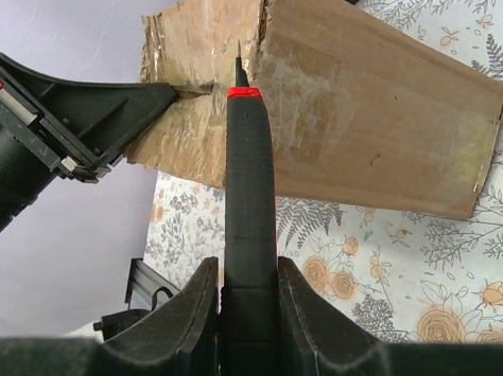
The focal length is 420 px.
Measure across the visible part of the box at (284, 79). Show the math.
True size ≈ 26.6 cm
Opposite edges: (142, 60), (502, 110)
Size in the image = √((502 − 142)² + (110 − 60)²) = 363 px
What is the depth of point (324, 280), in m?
0.433
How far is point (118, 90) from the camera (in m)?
0.302
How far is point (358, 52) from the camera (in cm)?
21.5
